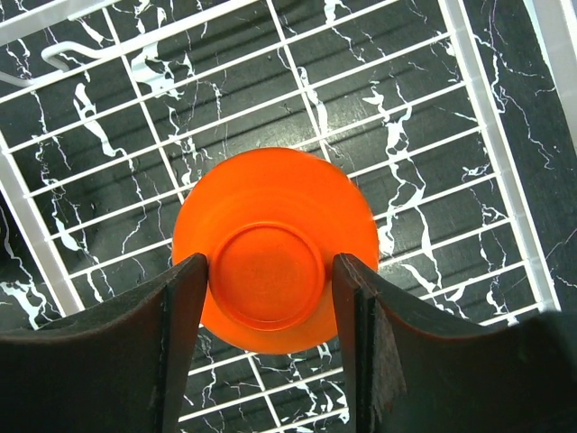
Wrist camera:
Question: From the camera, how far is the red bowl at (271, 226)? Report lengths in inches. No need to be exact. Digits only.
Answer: 6

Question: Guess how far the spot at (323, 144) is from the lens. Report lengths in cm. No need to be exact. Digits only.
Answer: 24

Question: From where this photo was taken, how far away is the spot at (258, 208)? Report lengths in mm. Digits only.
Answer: 149

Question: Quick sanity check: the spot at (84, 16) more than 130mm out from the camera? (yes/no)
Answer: yes

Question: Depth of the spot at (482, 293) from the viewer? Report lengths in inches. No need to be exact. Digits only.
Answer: 10

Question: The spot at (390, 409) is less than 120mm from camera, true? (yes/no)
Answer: yes

